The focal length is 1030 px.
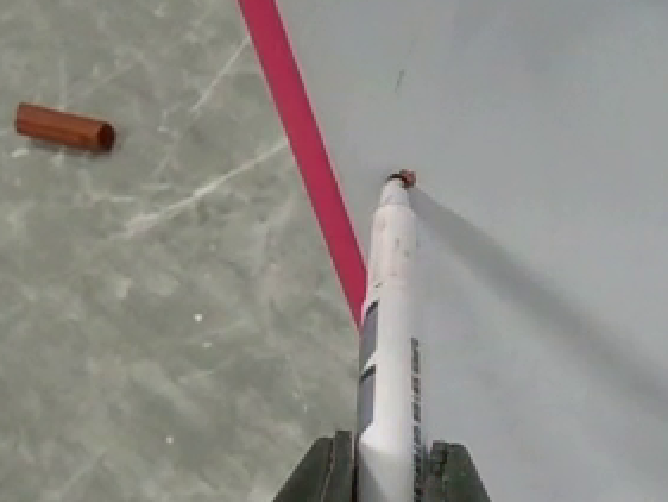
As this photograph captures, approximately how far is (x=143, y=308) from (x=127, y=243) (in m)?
0.027

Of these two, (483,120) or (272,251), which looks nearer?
(483,120)

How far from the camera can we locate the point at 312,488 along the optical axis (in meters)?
0.120

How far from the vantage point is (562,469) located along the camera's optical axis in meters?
0.235

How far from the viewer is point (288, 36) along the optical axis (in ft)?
0.548

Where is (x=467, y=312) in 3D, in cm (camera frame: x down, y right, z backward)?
(1.2, 2.6, -20.1)

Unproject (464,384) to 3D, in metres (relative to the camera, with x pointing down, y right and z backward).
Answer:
(0.029, 0.028, -0.217)

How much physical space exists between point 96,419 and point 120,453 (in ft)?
0.054

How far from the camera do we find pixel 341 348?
1.163 ft

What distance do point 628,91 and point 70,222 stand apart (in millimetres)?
290

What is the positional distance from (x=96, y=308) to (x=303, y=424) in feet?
0.317

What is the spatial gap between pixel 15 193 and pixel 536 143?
0.980 ft

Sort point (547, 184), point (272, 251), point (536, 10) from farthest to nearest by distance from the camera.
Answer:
point (272, 251), point (547, 184), point (536, 10)

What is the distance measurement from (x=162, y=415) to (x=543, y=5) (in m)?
0.256

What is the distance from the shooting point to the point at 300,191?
1.238 feet

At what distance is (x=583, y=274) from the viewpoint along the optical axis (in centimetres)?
18.9

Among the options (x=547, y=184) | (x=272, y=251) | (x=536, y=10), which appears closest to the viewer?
(x=536, y=10)

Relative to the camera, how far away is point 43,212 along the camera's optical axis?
416 millimetres

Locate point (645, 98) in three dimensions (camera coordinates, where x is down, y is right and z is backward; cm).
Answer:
(-2.4, 4.9, -16.0)

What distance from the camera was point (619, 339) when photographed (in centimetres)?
20.0

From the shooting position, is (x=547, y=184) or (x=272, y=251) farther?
(x=272, y=251)

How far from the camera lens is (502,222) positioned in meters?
0.183
